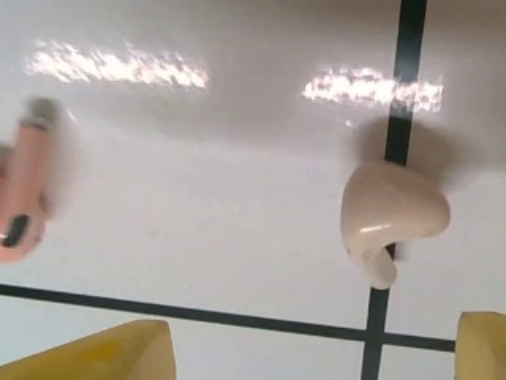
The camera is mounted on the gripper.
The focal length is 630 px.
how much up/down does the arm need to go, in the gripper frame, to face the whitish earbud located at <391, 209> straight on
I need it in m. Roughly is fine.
Estimate: 0.01 m up.
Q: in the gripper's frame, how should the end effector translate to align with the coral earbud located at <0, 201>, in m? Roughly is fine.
0.06 m to the left and 0.01 m up.
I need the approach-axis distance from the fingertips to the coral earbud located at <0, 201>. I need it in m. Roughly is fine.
0.03 m forward.
